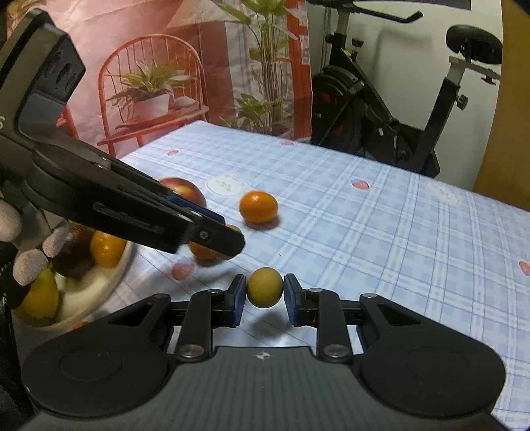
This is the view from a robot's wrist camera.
How wide does the tangerine seen at x=258, y=207 measure? Report lengths in cm. Number only. -> 4.1
Need depth of the white bowl seen at x=96, y=282 from the camera. Report lengths in cm. Number only. -> 21.0
